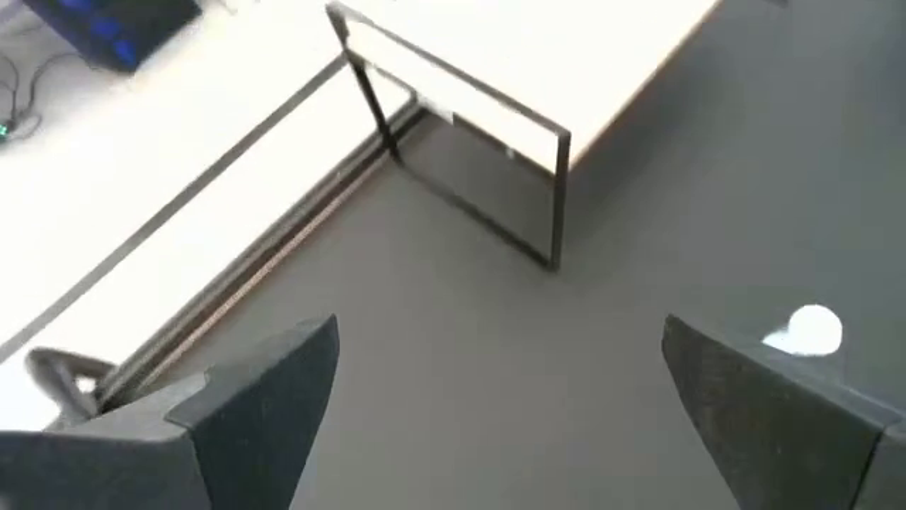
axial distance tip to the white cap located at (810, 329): 6.3 inches
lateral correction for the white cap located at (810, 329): right
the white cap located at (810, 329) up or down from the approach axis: down
